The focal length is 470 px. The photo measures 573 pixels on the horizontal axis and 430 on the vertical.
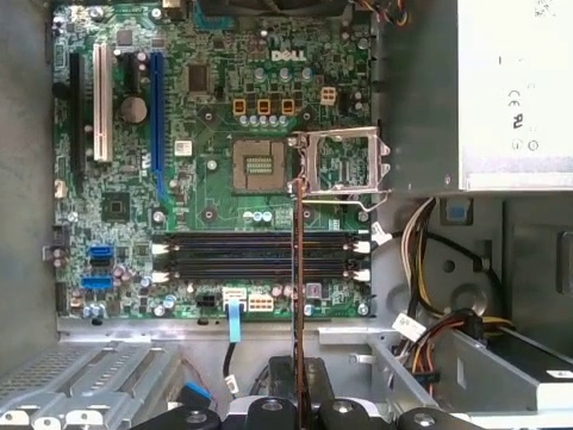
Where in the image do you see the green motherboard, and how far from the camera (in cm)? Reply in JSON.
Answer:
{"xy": [122, 199], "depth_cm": 35.5}

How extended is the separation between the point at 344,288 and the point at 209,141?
15.4 centimetres

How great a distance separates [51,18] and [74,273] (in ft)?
0.641

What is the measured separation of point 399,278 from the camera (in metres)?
0.376

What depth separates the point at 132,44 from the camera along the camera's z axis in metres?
0.354

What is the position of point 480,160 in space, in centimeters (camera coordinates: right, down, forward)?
(9.0, -2.5, 22.4)

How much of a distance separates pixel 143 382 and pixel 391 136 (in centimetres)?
23.3

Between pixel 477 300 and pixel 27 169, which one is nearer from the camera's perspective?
pixel 27 169

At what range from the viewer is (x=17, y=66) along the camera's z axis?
0.309 m

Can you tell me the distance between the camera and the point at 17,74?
30.8 centimetres

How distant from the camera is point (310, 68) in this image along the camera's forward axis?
35.6 cm

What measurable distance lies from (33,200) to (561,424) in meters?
0.345

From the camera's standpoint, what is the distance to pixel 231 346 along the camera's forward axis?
0.350 m

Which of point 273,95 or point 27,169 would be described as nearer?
point 27,169

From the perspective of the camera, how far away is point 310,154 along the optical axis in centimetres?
35.5

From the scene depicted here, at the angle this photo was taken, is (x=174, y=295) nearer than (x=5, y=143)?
No

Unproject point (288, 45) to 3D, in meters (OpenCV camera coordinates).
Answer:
(0.001, -0.128, 0.361)

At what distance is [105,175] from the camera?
1.165 feet
